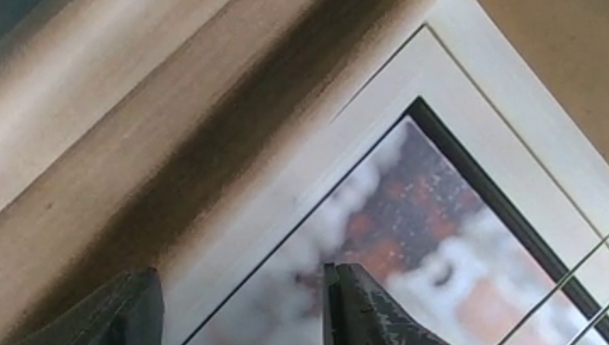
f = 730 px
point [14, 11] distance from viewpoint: 0.137 metres
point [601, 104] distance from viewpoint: 0.178 metres
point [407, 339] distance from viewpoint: 0.103 metres
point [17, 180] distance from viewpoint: 0.140 metres
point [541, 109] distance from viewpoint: 0.173 metres
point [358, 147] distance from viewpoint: 0.160 metres
